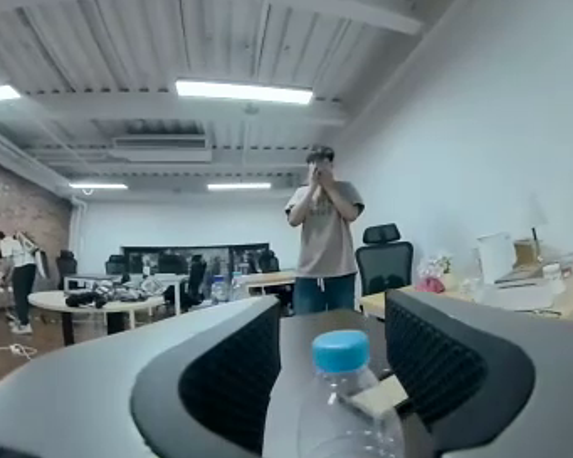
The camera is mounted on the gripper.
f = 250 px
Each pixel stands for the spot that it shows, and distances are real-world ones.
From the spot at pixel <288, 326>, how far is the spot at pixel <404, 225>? 189cm.
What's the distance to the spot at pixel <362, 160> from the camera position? 313cm.
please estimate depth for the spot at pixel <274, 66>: 251cm.
